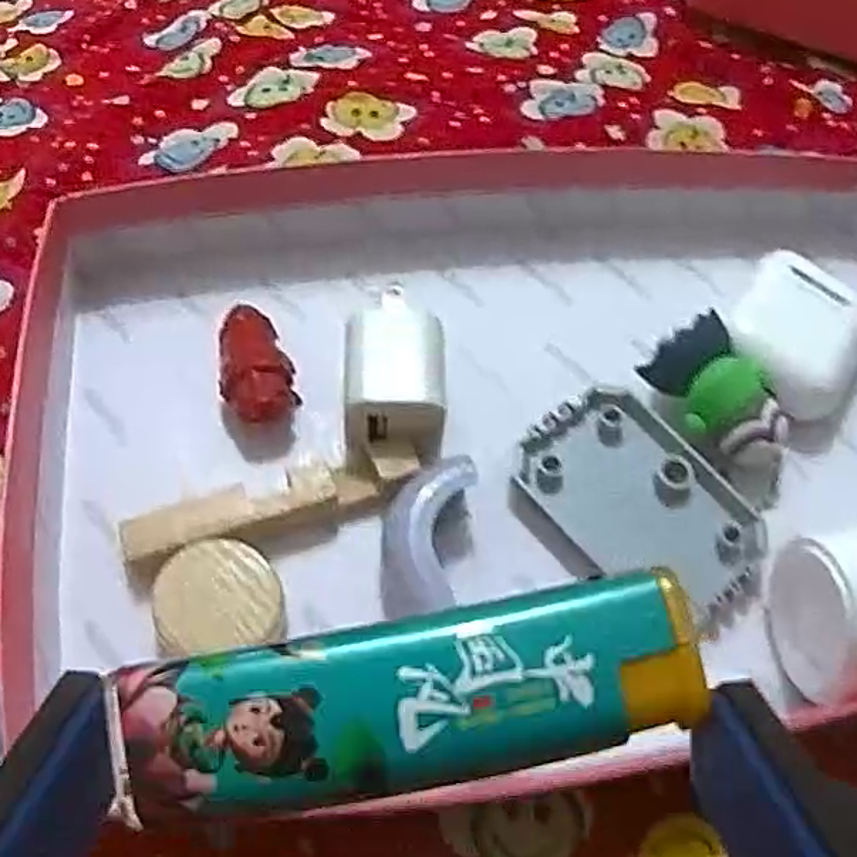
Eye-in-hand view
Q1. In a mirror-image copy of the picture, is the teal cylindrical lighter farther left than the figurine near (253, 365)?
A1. yes

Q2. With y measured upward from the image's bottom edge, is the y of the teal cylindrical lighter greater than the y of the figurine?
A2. no

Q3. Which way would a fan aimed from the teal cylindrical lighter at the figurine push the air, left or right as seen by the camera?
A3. left

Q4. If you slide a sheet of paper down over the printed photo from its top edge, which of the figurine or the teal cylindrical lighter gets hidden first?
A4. the figurine

